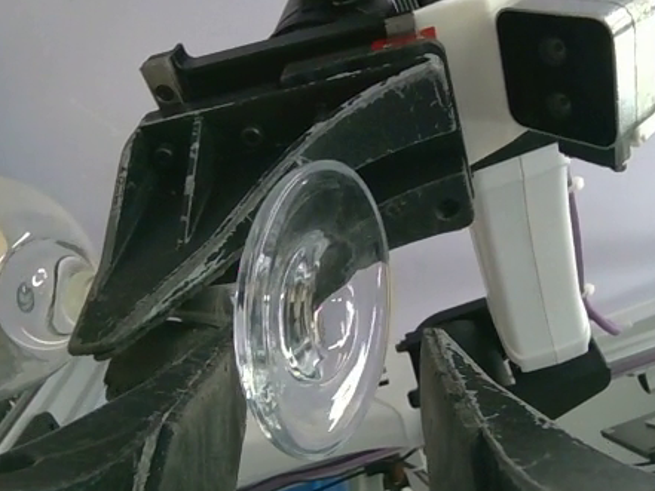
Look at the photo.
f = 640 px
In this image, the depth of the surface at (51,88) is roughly 26.7 inches.
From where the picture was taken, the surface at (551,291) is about 15.1 inches away.
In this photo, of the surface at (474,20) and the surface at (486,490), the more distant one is the surface at (474,20).
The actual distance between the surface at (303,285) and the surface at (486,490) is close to 3.4 inches.
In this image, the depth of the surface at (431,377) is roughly 4.4 inches.
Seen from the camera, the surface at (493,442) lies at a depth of 3.2 inches.
